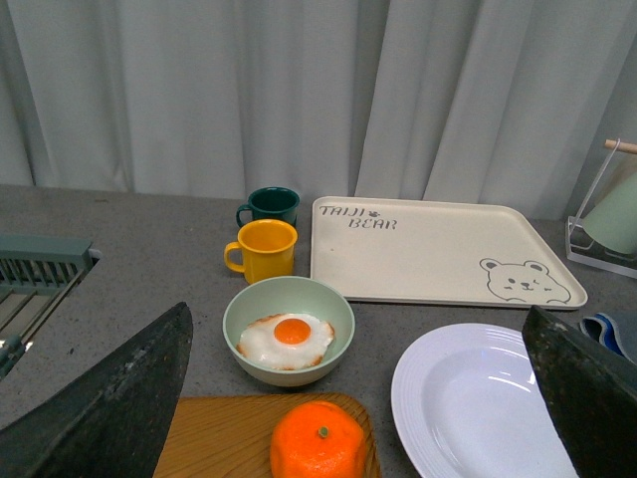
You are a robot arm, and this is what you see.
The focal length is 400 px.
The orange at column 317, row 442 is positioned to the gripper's left.
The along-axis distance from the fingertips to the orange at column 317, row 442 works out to 0.097m.
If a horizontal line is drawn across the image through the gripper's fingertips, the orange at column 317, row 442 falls below it.
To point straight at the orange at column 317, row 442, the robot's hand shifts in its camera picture down.
